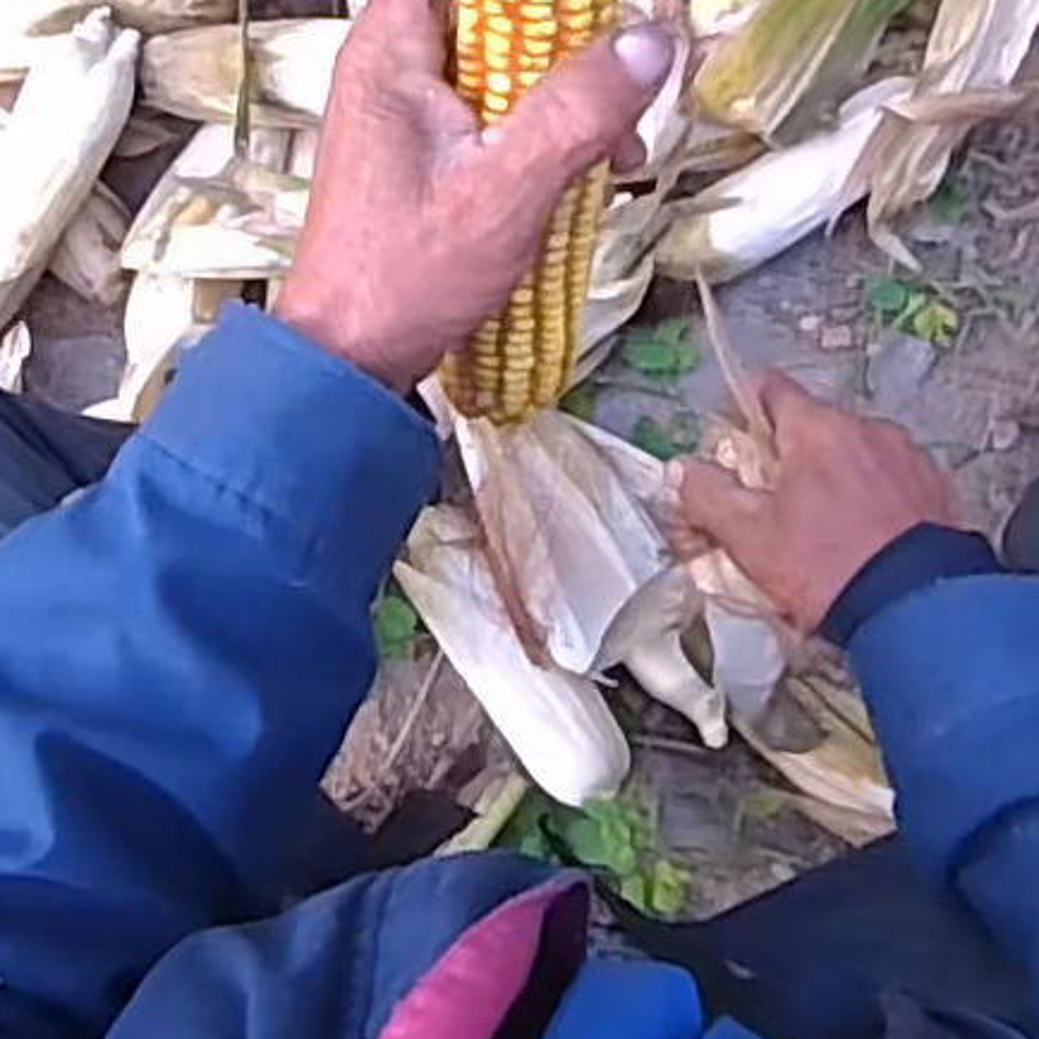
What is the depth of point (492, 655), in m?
0.877
